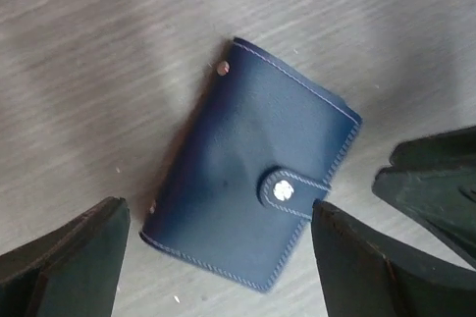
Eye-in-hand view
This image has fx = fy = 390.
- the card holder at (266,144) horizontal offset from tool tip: 22 mm right.
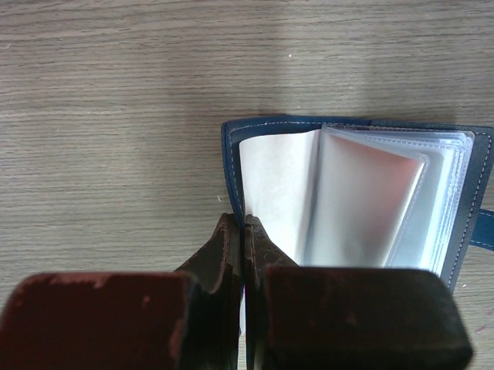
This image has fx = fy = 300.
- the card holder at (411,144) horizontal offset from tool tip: 82 mm right.
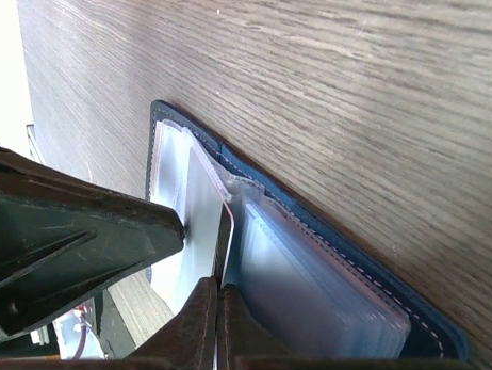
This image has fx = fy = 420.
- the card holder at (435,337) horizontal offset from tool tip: 47 mm right.
